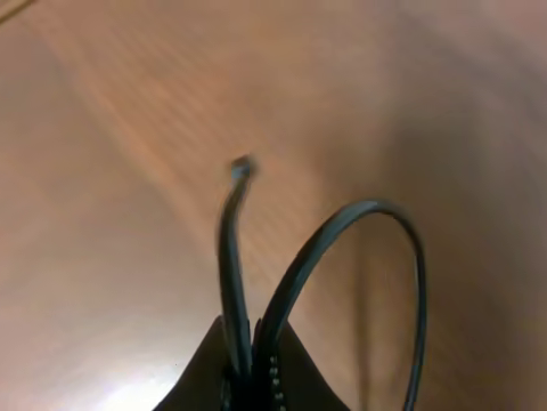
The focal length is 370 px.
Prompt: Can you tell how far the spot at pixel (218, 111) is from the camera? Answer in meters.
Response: 0.276 meters

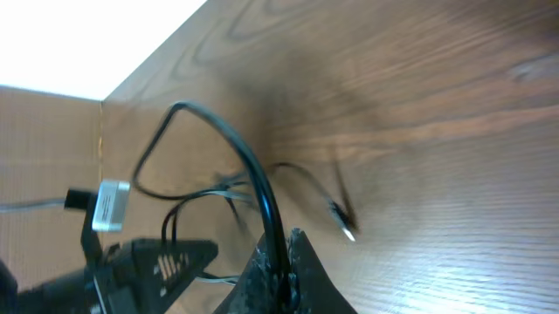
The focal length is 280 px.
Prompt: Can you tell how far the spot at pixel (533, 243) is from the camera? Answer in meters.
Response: 0.212 meters

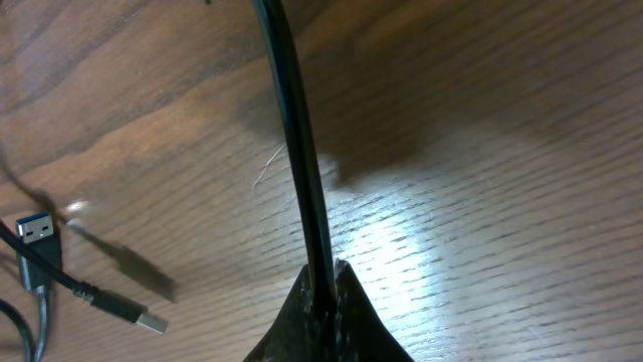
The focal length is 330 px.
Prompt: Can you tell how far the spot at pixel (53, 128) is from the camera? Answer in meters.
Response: 0.137 meters

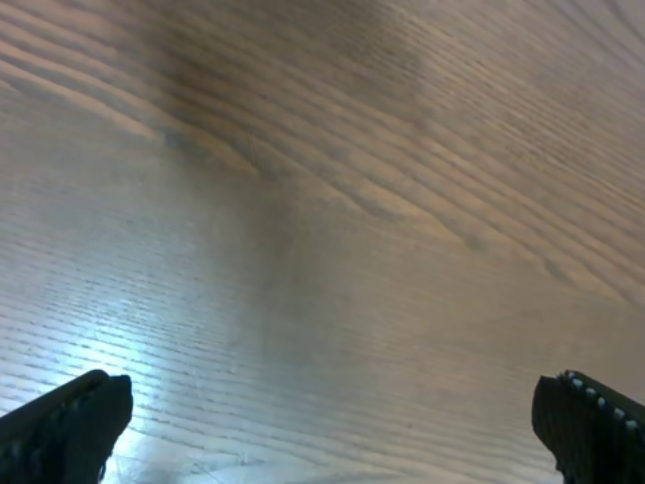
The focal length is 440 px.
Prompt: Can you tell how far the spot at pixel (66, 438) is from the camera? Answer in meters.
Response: 0.077 meters

